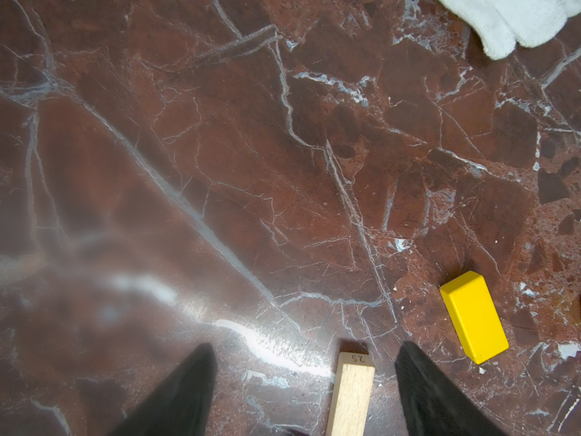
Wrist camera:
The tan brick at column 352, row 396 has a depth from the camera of 17.9 centimeters.
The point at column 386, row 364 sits 19.2 centimeters from the camera.
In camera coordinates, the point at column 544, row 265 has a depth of 18.4 centimeters.
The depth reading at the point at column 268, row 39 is 17.0 centimeters.
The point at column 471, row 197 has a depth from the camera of 18.0 centimeters.
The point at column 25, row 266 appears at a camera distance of 18.4 centimeters.
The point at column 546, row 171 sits 17.7 centimeters from the camera.
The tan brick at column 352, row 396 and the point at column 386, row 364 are 3.7 centimeters apart.
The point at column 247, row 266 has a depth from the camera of 18.5 centimeters.
